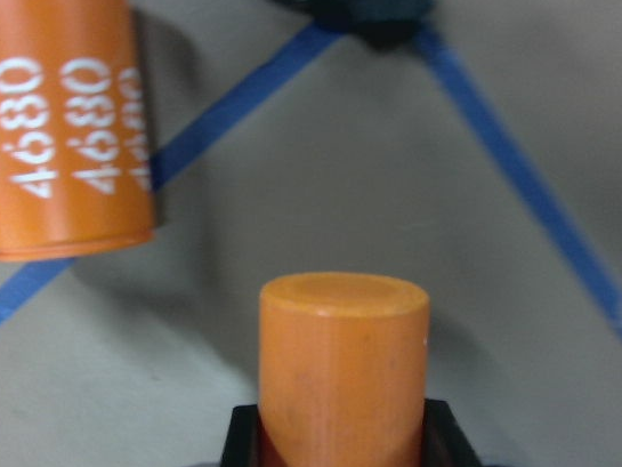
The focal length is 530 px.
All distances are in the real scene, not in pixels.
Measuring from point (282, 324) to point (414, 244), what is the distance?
0.076 m

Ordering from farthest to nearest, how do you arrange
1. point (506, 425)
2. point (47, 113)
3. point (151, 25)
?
point (506, 425) → point (151, 25) → point (47, 113)

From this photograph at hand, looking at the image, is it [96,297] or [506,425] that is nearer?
[96,297]

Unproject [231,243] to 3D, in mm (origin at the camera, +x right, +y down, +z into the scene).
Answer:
(-28, 4, 187)

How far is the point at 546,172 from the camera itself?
194 mm

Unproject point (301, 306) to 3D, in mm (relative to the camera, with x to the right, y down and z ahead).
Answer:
(-2, 18, 132)

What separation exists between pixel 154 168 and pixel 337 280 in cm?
7.5

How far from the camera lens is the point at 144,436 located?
7.61 inches

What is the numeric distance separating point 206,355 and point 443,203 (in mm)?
102

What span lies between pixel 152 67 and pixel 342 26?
65 mm

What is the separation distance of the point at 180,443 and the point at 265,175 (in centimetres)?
10.4

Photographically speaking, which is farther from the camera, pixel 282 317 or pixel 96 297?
pixel 96 297

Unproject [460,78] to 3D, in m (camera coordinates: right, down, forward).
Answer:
(0.052, -0.054, 0.187)

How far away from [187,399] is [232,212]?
71 millimetres

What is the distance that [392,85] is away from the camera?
185 mm

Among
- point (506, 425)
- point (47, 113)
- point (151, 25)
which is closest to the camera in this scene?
point (47, 113)

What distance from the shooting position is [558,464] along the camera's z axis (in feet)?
0.689

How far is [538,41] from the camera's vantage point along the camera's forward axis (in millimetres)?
188

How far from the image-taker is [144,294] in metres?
0.186

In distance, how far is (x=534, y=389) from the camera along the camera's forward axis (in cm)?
20.5

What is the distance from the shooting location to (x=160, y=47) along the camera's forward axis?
0.177m

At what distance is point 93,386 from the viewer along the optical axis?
7.45 inches

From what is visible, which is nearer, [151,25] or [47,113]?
[47,113]
